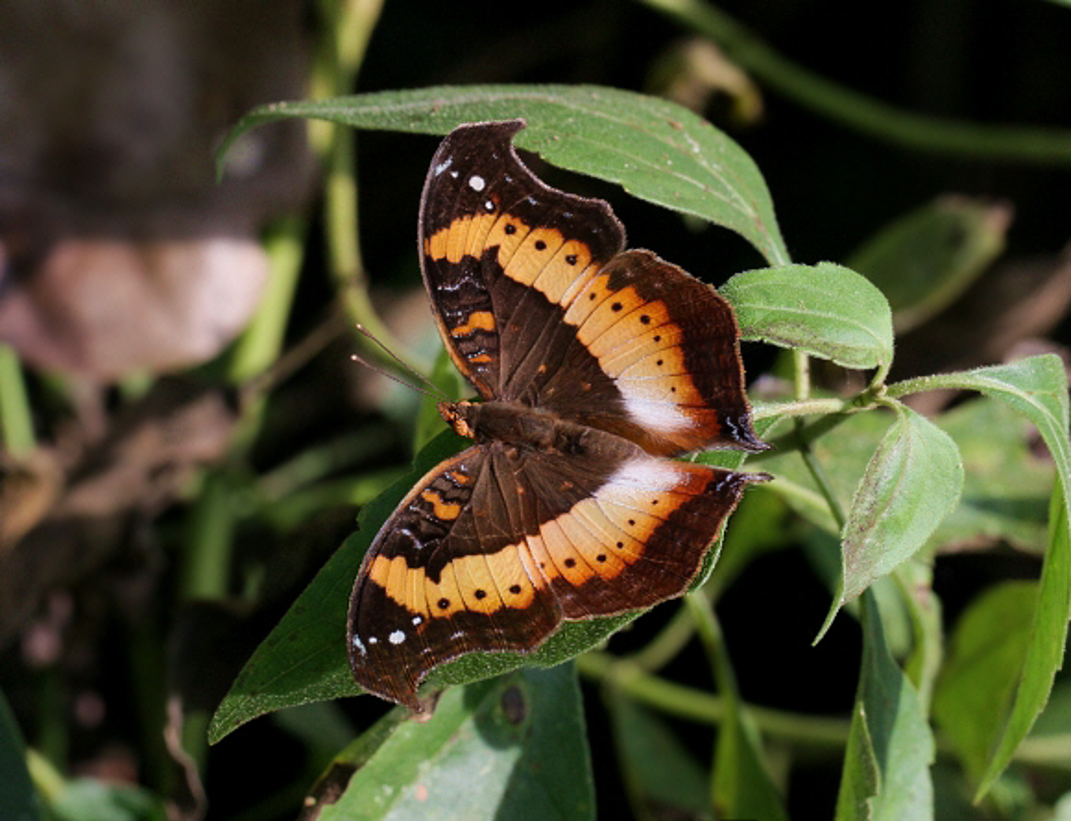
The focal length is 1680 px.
How far does the camera sit from the broad green leaf at 580,141? 0.153 m
What is the distance between the spot at 211,482 and the broad green leaf at 580,141, measured point to point? 0.097 m
The spot at 211,482 — depth? 0.230 m
The spot at 60,620 nearer to the lens than the spot at 414,626? (yes/no) No
Not the pixel distance, the real one: how far is the spot at 222,30 from the spot at 414,626? 0.112 m
Find the distance between the spot at 222,30 and the camera. 0.224 m
